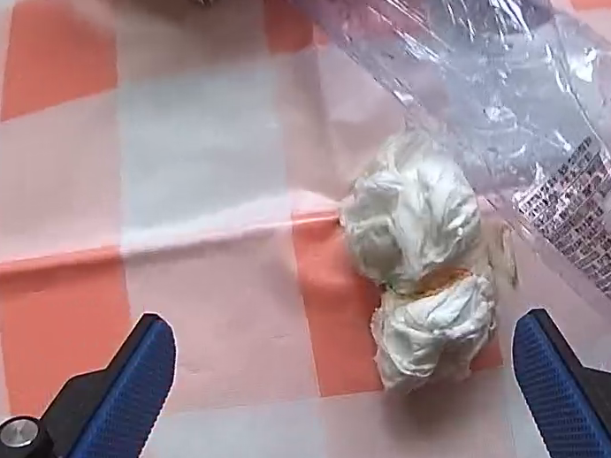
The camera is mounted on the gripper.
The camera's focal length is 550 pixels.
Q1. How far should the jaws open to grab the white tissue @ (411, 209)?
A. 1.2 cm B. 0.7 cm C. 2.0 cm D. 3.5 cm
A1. D

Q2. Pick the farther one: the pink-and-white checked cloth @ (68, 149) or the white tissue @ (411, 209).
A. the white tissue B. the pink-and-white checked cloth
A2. B

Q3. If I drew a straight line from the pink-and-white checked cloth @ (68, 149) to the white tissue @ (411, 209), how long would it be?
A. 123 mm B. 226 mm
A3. A

